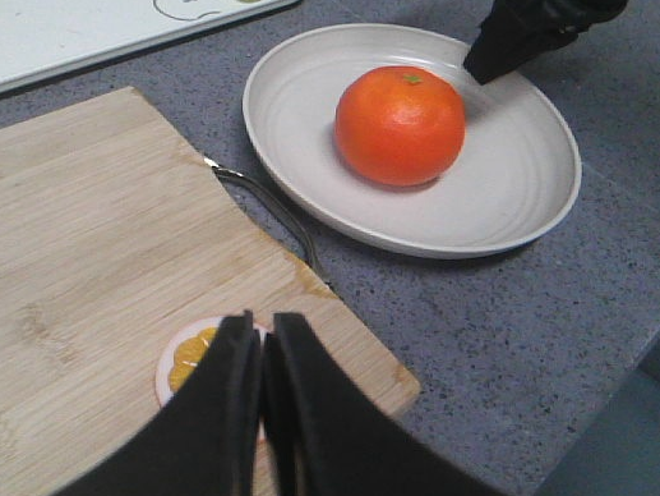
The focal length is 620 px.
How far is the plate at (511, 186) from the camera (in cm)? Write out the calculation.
Physical size: about 19.5 cm
Edge pixels: (244, 91), (578, 191)
Size in pixels = sqrt((578 - 244)^2 + (191 - 91)^2) = 349 px
Distance from the camera = focal length * physical size / size in pixels = 620 * 19.5 / 349 = 34.6 cm
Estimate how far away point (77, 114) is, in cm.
35.5
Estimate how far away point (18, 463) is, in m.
0.228
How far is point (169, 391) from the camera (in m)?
0.247
